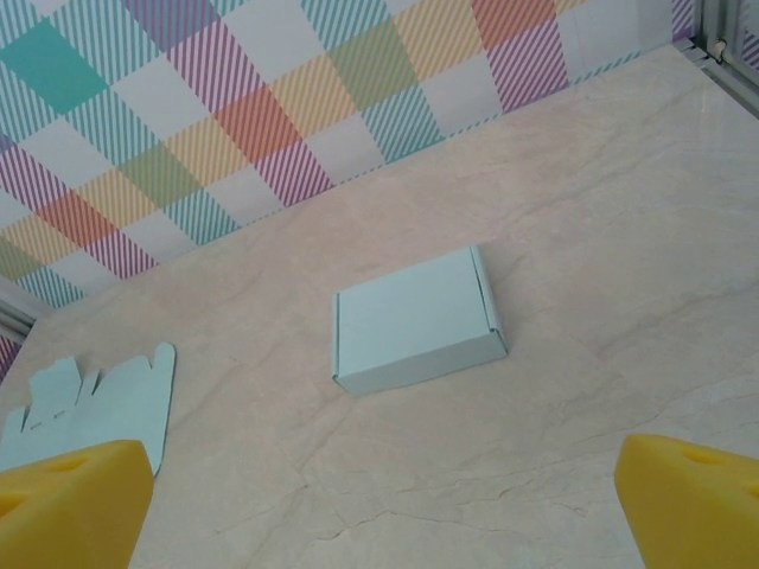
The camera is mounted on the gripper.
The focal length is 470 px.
Input: The box near (415, 320) closer than 0.5 m to the fingertips? Return a boolean.
Output: True
